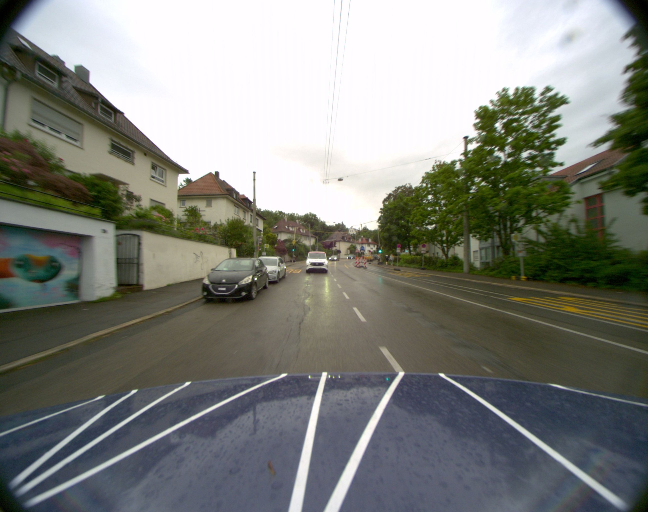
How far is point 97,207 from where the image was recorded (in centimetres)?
875

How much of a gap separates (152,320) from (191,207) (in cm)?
2922

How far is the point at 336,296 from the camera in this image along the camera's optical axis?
30.1 ft

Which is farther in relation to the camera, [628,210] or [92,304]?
[628,210]

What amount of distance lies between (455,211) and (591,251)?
20.1 ft

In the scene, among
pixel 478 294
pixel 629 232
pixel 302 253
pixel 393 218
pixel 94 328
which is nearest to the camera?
pixel 94 328

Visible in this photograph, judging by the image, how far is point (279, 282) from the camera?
13.5 m

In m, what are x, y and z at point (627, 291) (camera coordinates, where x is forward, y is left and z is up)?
(8.20, -10.90, -1.19)

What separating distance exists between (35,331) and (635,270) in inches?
672

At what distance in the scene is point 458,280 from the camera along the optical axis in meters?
14.2

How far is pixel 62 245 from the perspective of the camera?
6364 millimetres

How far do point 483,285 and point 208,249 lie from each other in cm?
1566

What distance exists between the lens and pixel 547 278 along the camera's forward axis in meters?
11.1

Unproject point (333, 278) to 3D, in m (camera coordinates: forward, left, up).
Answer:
(16.17, -0.60, -1.43)

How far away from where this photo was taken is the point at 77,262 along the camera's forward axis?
6700mm

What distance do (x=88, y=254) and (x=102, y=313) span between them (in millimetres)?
2087

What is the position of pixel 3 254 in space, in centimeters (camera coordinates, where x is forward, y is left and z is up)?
(517, 731, 10)

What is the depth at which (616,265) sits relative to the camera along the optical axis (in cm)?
885

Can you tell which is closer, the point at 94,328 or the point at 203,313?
the point at 94,328

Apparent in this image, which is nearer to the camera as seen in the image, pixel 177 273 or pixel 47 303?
pixel 47 303

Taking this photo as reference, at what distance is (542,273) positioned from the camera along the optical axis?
11.7m

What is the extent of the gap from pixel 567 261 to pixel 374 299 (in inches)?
370

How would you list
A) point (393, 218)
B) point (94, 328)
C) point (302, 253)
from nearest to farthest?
point (94, 328), point (393, 218), point (302, 253)
